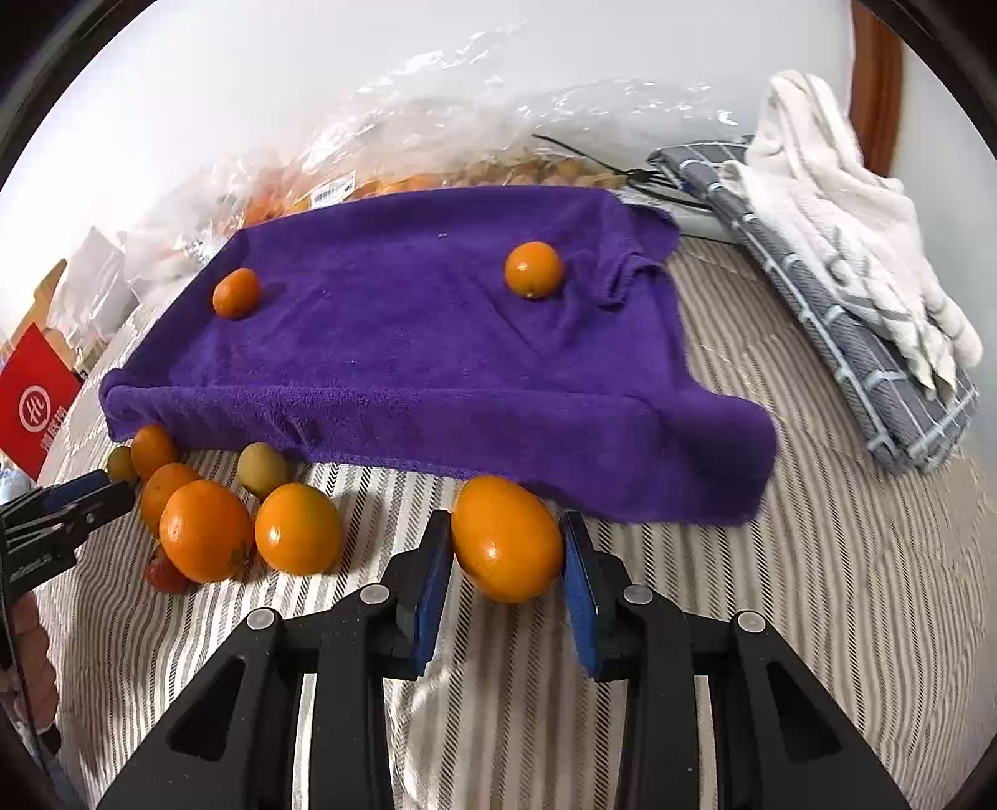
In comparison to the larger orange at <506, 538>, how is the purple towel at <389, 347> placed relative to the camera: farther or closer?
farther

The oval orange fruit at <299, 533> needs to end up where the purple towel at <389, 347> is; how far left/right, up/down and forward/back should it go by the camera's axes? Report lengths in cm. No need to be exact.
right: 1, then up: 8, then forward: 8

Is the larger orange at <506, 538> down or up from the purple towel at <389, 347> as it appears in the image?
down

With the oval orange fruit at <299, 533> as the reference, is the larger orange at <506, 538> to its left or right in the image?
right

